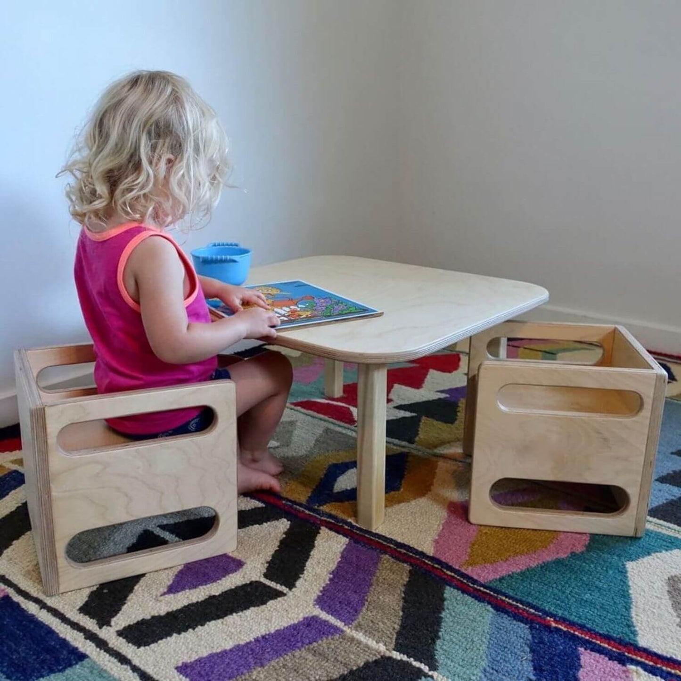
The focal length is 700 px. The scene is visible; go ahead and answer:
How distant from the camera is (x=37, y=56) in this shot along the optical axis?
1.33 metres

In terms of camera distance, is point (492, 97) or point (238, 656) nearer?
point (238, 656)

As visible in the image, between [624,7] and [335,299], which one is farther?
[624,7]

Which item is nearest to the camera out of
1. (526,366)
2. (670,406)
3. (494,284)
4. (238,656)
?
(238,656)

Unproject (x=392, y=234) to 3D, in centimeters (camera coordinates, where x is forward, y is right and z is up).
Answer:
(238, 18, 36)

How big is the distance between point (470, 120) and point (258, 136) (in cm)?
72

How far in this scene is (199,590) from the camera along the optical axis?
924 mm

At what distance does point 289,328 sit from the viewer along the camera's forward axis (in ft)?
3.29

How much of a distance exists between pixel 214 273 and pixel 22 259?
0.44 metres

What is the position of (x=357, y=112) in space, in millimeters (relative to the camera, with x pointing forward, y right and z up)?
(2119, 53, 693)

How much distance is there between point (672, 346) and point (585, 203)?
46cm

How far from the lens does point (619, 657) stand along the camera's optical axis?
0.82 meters

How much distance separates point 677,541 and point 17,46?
142 cm

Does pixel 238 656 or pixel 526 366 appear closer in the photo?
pixel 238 656

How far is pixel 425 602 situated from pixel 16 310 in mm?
983

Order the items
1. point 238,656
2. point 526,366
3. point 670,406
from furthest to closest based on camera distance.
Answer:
point 670,406
point 526,366
point 238,656

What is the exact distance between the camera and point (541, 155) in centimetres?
203

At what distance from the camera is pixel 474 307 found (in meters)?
1.13

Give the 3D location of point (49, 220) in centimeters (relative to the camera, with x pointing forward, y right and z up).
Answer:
(141, -59, 24)

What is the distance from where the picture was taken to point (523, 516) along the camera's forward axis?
1081mm

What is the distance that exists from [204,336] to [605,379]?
1.89 ft

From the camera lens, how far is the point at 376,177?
226 centimetres

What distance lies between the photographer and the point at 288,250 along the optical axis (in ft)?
6.49
